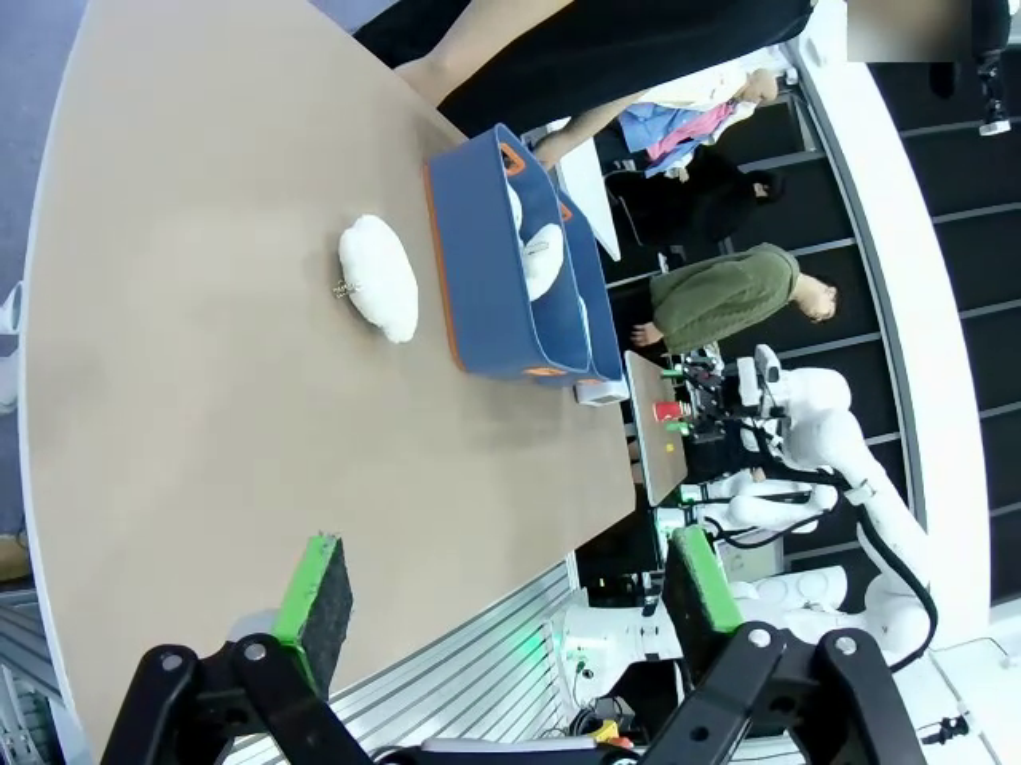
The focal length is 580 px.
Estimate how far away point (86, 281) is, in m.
0.252
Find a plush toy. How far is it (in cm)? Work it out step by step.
Pixel: (380, 286)
Edge pixels: (356, 307), (405, 257)
Size in pixels = √((405 − 356)² + (307 − 257)²) = 70 px
Real size ≈ 5.7 cm
Distance = focal length × real size ÷ size in pixels = 580 × 5.7 ÷ 70 = 47.2 cm
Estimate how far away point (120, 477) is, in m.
0.258
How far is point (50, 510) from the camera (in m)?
0.212
